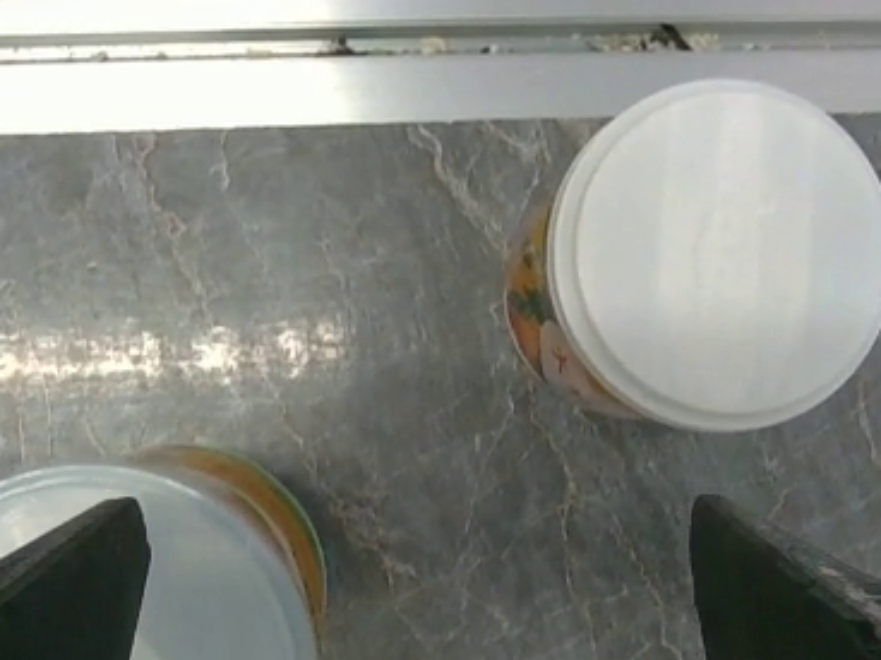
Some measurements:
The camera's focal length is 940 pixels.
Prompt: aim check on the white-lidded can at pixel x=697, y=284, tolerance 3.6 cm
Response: no

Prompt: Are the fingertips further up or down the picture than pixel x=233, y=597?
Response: up

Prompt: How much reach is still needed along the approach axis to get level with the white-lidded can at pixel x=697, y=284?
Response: 4.5 cm

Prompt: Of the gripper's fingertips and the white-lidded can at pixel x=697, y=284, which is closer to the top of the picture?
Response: the white-lidded can at pixel x=697, y=284

